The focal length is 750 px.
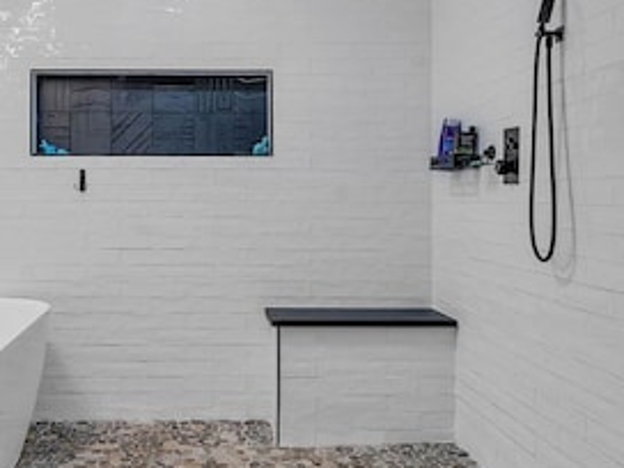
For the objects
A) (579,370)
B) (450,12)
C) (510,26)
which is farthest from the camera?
(450,12)

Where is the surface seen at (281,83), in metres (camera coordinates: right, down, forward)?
(-0.16, -0.75, 3.73)

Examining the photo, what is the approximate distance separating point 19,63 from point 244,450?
2114mm

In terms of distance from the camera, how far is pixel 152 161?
12.0 ft

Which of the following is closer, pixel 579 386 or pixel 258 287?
pixel 579 386

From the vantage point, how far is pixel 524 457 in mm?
2876

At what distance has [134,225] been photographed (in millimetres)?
3654

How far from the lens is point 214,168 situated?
3.71m

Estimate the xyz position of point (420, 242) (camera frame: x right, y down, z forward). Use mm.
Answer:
(526, 32, 3909)

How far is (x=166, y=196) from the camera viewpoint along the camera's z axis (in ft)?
12.1

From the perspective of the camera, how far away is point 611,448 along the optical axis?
231 cm

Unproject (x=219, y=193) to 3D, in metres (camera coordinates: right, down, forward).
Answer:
(-0.47, -0.20, 3.72)

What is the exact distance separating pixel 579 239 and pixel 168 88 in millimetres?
2098

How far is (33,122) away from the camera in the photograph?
355 centimetres

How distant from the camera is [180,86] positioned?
369 centimetres

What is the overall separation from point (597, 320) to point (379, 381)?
51.9 inches

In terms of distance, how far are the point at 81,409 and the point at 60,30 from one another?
1872mm

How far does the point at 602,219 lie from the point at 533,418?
2.75ft

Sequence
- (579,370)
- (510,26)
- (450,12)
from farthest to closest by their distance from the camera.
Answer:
(450,12) > (510,26) > (579,370)

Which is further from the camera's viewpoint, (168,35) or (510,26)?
(168,35)

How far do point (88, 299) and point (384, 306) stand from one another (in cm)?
147

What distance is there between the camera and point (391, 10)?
3.79 meters

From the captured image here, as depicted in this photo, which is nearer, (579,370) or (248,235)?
(579,370)
